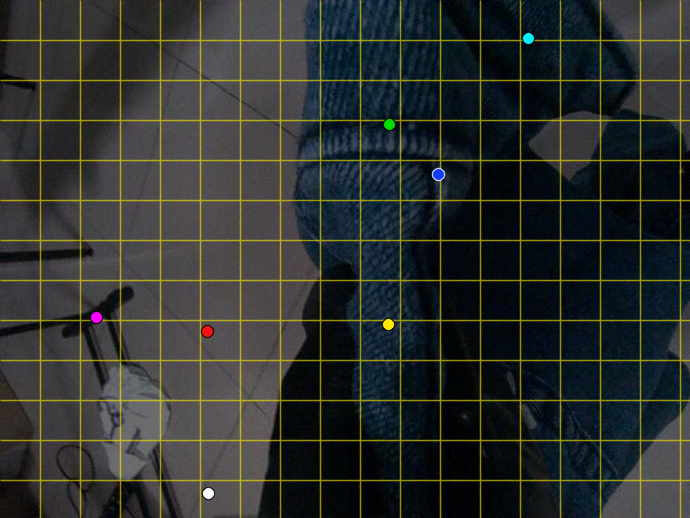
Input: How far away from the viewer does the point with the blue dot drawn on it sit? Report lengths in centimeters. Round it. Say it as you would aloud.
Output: Six centimetres
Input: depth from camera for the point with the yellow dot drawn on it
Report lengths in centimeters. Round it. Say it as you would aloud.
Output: Six centimetres
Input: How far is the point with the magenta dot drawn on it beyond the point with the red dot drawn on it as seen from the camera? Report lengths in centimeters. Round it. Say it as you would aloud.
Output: Eighteen centimetres
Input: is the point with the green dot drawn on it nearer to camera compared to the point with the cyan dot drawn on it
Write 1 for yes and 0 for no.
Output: 1
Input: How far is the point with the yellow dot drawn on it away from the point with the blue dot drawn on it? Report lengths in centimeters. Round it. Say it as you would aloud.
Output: Two centimetres
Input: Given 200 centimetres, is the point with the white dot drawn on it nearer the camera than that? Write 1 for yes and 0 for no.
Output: 1
